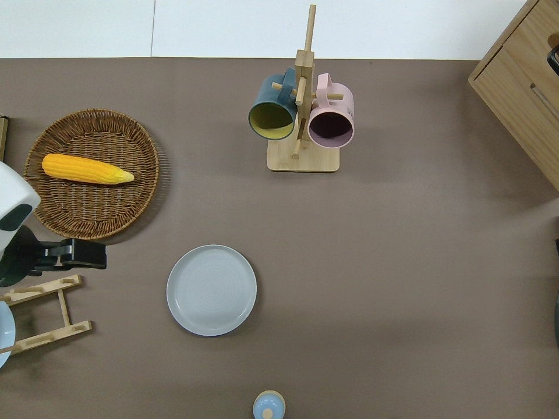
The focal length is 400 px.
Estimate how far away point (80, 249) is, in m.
0.467
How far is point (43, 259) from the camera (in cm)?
45.2
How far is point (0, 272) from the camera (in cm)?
40.3
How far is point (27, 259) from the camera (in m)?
0.428
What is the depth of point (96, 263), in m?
0.498
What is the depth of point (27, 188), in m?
0.384
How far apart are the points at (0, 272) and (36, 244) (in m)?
0.048
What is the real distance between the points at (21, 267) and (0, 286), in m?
0.029
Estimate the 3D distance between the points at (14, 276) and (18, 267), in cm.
1.2
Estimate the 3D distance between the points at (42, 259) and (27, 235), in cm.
3.2
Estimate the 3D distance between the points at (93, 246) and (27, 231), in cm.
7.1
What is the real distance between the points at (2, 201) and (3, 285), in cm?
11.1
